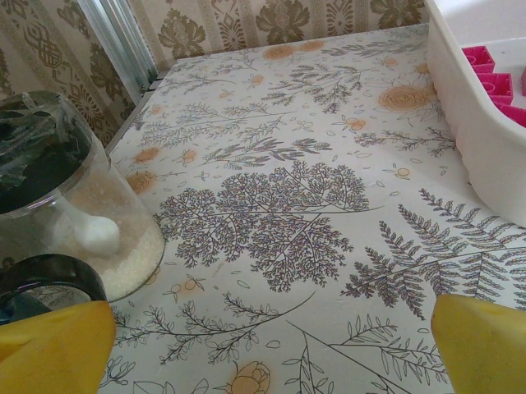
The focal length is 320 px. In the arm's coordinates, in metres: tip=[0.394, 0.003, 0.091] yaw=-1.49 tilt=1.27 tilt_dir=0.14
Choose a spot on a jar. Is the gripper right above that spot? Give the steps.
Jar: pixel (62, 197)
Going straight down, the gripper lands at: (302, 388)
Offset right in the image: about -0.094 m
Offset up in the image: about 0.062 m
Image right, in the arm's axes = (cos(yaw), sin(yaw)) = (cos(-1.49), sin(-1.49)) = (0.081, -0.997)
Image up, in the arm's axes = (-sin(yaw), cos(yaw)) = (0.997, 0.081)
Move = offset right * image right + offset up * image up = -0.094 * (0.081, -0.997) + 0.062 * (0.997, 0.081) = (0.054, 0.099) m
Target = tip + move = (0.394, 0.003) + (0.054, 0.099) = (0.448, 0.102) m
Length of the move = sqrt(0.054^2 + 0.099^2) = 0.113 m
Lined up (within 0.02 m)? 0.113 >= 0.02, so no
